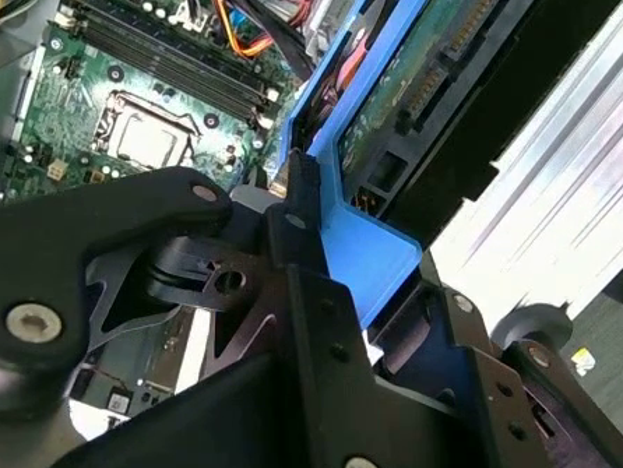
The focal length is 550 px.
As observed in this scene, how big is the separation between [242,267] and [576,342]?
1.75 meters

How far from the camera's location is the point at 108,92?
40.6cm

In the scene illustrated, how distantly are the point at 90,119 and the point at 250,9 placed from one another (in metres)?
0.17

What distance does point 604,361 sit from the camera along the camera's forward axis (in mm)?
1674

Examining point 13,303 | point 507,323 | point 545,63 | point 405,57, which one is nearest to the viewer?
point 13,303

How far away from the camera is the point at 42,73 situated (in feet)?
1.31

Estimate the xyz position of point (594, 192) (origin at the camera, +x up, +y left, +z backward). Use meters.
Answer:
(0.036, -0.241, -0.471)

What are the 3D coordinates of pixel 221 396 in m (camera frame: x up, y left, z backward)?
(-0.022, 0.012, -0.073)

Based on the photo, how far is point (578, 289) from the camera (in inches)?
20.51

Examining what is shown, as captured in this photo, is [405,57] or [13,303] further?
[405,57]

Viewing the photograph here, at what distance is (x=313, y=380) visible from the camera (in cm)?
7.4

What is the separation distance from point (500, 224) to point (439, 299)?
387 mm

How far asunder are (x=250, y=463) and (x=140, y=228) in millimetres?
43

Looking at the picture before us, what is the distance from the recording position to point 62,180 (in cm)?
44.1

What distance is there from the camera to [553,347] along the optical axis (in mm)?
532

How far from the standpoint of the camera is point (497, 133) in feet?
0.40

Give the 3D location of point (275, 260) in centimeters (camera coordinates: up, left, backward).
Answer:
(-0.5, 0.6, -10.1)

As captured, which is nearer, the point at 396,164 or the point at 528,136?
the point at 396,164

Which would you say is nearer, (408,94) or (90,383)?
(408,94)

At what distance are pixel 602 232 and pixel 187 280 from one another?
1.571ft

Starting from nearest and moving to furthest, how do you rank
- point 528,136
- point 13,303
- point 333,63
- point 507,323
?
point 13,303 < point 333,63 < point 528,136 < point 507,323

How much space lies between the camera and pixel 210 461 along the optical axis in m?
0.06

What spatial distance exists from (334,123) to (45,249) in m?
0.10
